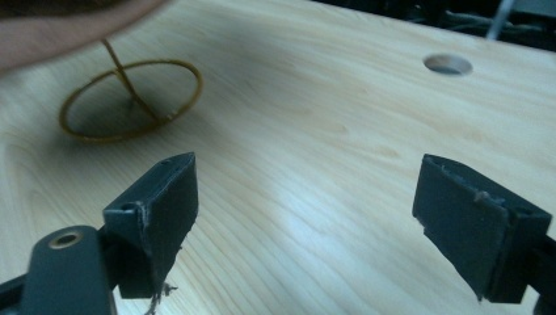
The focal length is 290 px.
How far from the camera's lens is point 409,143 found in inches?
9.47

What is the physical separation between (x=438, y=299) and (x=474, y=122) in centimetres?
16.9

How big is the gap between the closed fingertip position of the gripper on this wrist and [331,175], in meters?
0.117

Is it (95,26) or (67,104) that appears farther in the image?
(67,104)

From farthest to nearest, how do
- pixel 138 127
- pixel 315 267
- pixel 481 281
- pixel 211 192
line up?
pixel 138 127
pixel 211 192
pixel 315 267
pixel 481 281

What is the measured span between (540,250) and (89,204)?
26.1cm

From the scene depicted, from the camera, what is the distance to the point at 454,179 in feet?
0.260

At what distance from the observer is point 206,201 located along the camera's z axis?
0.216m

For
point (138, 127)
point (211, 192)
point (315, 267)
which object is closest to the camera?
point (315, 267)

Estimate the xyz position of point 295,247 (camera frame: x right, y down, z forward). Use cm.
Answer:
(1.2, 5.8, 18.5)

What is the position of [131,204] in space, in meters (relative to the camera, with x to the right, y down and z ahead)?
(-0.033, 0.010, 0.065)

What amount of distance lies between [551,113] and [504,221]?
0.273 m

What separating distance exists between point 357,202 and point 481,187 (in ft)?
0.439

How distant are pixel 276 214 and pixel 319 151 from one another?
71 mm

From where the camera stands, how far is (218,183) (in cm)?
22.9

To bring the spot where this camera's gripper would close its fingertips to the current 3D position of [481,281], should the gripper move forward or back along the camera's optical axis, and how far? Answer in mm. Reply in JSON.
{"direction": "back", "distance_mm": 42}

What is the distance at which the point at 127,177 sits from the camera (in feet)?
0.788

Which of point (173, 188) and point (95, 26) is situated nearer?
point (173, 188)

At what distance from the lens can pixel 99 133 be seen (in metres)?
0.285

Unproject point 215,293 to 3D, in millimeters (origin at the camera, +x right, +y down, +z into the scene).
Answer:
(-36, 80, 168)

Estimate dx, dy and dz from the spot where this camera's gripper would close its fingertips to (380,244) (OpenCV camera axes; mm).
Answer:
(57, 47, 69)

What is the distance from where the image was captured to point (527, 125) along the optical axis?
9.60 inches

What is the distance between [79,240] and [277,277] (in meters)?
0.131

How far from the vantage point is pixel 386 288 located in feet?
0.534

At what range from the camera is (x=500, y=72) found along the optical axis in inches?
11.88

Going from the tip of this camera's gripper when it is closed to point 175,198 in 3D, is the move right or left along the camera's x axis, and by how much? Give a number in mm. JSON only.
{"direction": "left", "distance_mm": 38}

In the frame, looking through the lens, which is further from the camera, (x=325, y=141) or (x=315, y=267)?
(x=325, y=141)
